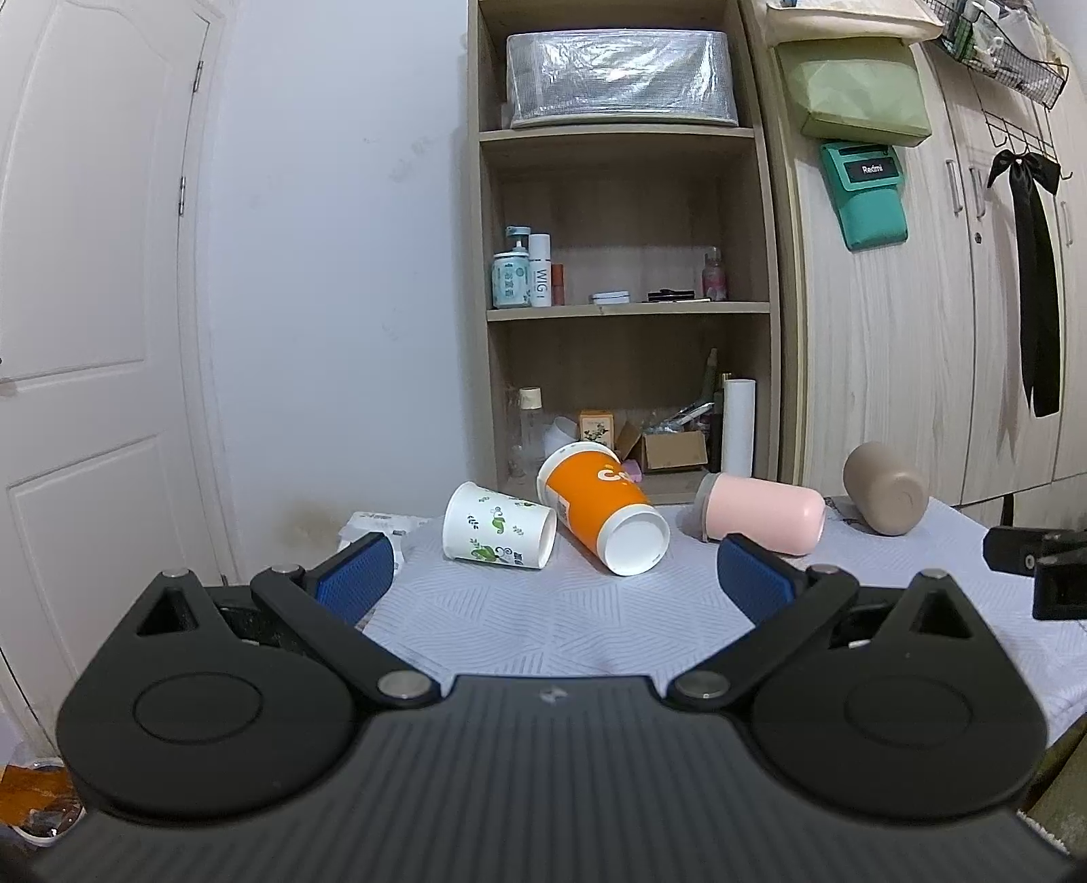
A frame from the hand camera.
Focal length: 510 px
From this photo, how wide is the white paper cup near (488, 526)?
Answer:
58 millimeters
How much is the width of the orange cup near (583, 482)?
Answer:
66 millimeters
Could you estimate how far the pink tumbler is from the camera?
Answer:
397 millimeters
How long would a straight line from the orange cup near (583, 482) to the white paper cup near (488, 526) be?
Answer:
94 millimeters
What's the overall length of the white paper cup near (488, 526)?
Answer:
97 millimeters
